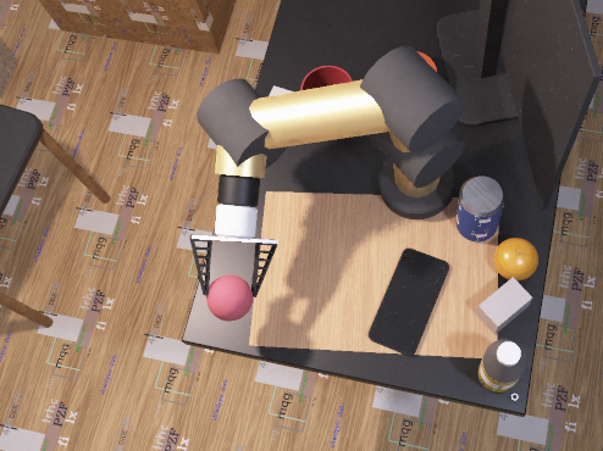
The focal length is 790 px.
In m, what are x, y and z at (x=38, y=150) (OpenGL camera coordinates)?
(-0.778, 0.222, -2.374)

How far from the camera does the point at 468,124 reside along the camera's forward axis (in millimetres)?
1309

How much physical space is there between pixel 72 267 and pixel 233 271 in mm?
1081

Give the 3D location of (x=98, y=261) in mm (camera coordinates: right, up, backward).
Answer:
(-565, -100, -2223)

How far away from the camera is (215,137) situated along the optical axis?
1.11 metres

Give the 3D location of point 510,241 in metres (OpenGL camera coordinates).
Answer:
(0.315, -0.025, -1.180)

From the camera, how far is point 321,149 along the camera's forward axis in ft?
4.39

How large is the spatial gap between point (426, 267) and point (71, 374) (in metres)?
1.24

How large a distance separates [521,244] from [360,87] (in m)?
0.36

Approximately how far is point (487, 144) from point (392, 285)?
291 mm

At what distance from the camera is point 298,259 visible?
1.28 meters

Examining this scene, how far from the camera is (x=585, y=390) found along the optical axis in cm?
191.8

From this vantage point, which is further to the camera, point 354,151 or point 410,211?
point 354,151

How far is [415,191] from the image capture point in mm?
1225

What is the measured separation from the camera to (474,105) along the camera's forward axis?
1.32 metres

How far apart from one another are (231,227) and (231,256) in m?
0.19

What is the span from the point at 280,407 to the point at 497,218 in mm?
1027

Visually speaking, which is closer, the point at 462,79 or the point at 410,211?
the point at 410,211

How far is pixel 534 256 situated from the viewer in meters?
1.17

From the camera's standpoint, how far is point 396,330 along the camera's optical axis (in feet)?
3.95
